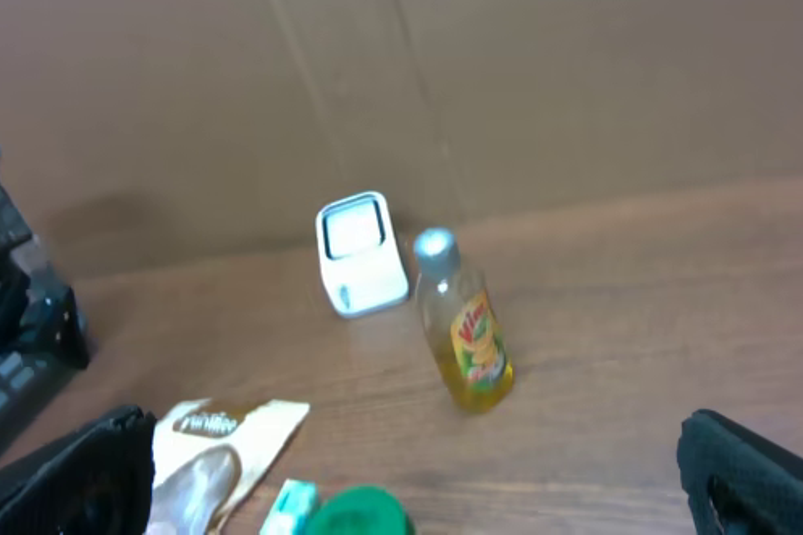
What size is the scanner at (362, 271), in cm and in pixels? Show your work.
Actual size: about 14.2 cm
Opposite edges: (342, 199), (374, 311)
Apparent size = sqrt((374 - 342)^2 + (311 - 199)^2) = 116 px
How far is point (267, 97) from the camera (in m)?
0.655
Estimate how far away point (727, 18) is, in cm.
50.6
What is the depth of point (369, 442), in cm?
45.2
